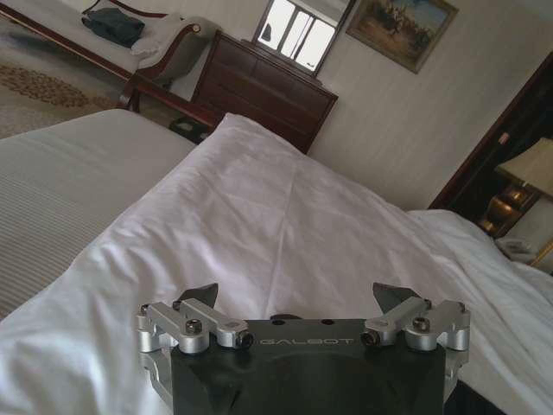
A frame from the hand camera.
Measured from the camera, point <152, 265> is 549 millimetres away.
Comparing how far point <194, 75> and the bare white duvet at <285, 216> are from the camera, the nearer is the bare white duvet at <285, 216>.
From the viewpoint of this photo, point <24, 392> is 329 millimetres away.
Of the two, point <245, 245> and point <223, 283>, the farther is point <245, 245>.
